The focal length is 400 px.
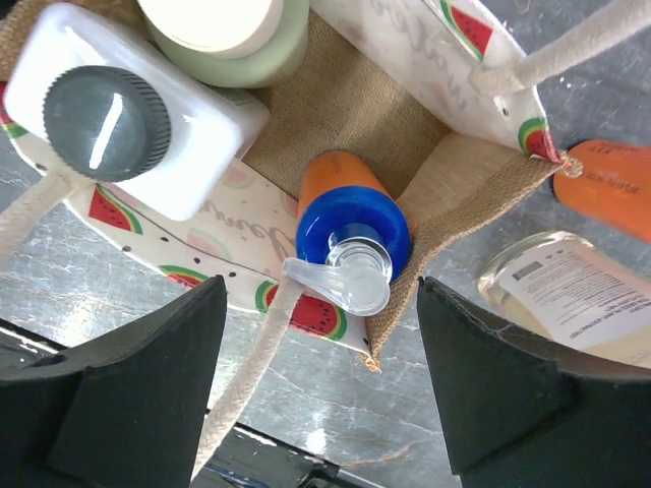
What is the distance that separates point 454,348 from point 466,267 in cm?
25.2

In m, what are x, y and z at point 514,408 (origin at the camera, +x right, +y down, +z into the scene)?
(0.036, 0.031, 0.076)

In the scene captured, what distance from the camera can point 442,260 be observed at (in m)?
0.341

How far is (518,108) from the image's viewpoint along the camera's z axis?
0.160 metres

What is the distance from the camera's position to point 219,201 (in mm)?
248

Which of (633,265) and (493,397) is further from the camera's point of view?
(633,265)

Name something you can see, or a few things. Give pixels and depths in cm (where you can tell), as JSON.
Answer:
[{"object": "clear yellowish bottle", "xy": [570, 295]}, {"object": "dark cap", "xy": [107, 117], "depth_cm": 12.0}, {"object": "pale green bottle", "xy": [229, 36], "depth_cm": 13.4}]

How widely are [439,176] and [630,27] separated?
0.139m

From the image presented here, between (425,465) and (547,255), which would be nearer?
(547,255)

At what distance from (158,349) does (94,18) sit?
11.0cm

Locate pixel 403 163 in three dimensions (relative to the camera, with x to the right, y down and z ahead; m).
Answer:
(0.060, -0.063, 0.305)

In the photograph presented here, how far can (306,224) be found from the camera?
0.602 feet

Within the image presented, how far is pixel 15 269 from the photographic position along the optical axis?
0.328m

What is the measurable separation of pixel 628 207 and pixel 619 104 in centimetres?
11.2

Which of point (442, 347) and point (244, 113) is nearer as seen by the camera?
point (442, 347)

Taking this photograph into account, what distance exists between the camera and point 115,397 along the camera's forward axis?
0.231 feet

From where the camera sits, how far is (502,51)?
0.147 meters

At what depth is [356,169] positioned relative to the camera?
0.744 feet
